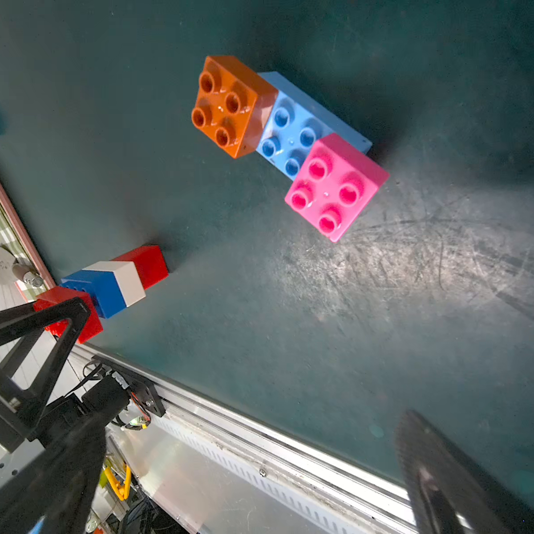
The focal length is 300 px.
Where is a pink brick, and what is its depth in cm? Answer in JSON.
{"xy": [339, 180], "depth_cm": 12.8}
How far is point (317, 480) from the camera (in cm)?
30.9
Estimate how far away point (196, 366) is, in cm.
35.7
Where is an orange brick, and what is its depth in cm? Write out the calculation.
Pixel: (235, 101)
Edges: (198, 92), (266, 120)
Size in the image = √((266 - 198)² + (120 - 92)²) = 74 px
Real size ≈ 3.5 cm
Distance from the camera = focal length × real size / size in the image = 300 × 3.5 / 74 = 14.2 cm
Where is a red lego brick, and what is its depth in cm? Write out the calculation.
Pixel: (149, 260)
Edges: (134, 249), (150, 286)
Size in the image = √((150 - 134)² + (286 - 249)²) = 40 px
Real size ≈ 3.6 cm
Distance from the camera = focal length × real size / size in the image = 300 × 3.6 / 40 = 27.0 cm
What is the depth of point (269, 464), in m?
0.35
